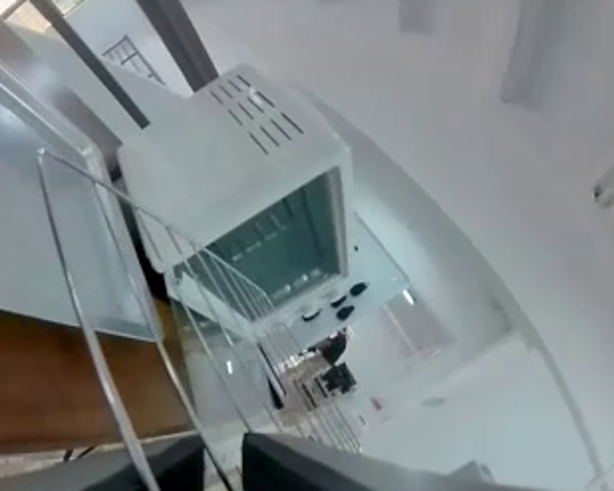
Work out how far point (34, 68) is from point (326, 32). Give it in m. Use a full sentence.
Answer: Going straight from point (34, 68) to point (326, 32) covers 4.10 m.
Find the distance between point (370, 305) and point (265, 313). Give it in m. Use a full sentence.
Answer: Measured point to point, point (370, 305) and point (265, 313) are 3.52 m apart.
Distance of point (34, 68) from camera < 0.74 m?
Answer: yes
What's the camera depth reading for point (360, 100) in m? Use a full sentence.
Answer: Judging by eye, point (360, 100) is 2.90 m from the camera.
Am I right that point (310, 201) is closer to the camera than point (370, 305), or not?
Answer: yes
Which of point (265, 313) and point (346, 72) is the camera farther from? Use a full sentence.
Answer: When point (265, 313) and point (346, 72) are compared by camera distance, the farther is point (346, 72).
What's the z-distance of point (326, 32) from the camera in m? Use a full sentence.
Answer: Point (326, 32) is at a depth of 3.55 m.
